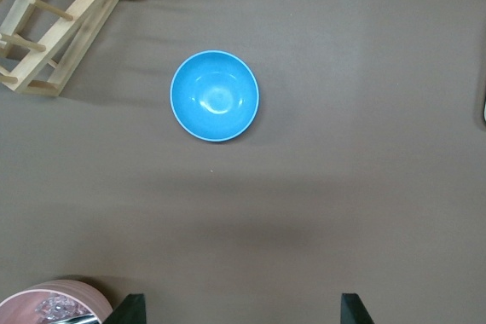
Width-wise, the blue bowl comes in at 13.4 centimetres.
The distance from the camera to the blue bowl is 53.6 centimetres.
